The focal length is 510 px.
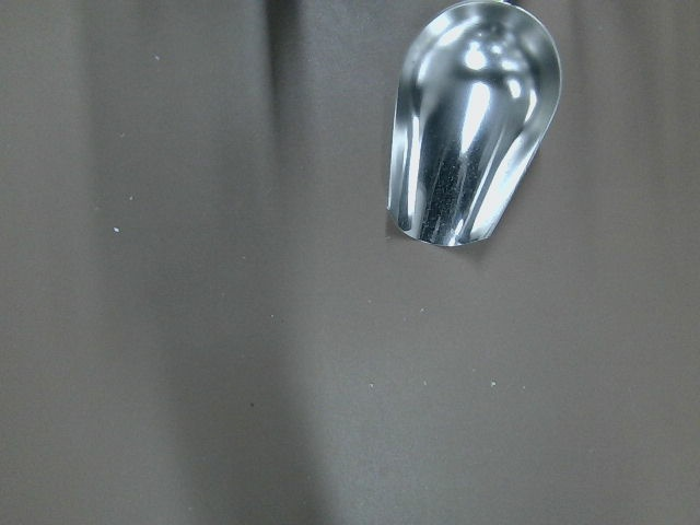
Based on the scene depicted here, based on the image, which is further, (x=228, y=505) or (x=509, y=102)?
(x=228, y=505)

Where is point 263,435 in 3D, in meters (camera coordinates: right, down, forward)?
(-0.060, 0.118, 0.341)

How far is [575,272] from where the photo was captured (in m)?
0.34

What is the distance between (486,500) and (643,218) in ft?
0.72

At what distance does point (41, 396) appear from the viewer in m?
0.34

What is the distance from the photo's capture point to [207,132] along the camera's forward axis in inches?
13.29

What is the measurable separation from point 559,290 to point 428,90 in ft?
0.52

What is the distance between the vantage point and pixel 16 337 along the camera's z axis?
33.9cm

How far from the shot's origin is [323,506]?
342 millimetres

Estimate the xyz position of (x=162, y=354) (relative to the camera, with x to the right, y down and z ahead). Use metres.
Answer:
(-0.127, 0.063, 0.340)

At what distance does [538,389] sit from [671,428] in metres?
0.10

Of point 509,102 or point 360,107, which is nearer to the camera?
point 509,102

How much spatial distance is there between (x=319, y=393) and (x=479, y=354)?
11.1cm

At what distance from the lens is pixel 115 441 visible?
0.34 m

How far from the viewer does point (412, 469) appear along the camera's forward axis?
342 mm

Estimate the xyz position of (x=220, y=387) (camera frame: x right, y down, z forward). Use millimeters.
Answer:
(-88, 85, 340)

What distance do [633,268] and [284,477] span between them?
274 millimetres

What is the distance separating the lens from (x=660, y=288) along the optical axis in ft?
1.12

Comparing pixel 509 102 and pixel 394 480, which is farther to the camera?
pixel 394 480

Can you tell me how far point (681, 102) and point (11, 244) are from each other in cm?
46.0

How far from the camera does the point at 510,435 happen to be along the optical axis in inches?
13.47
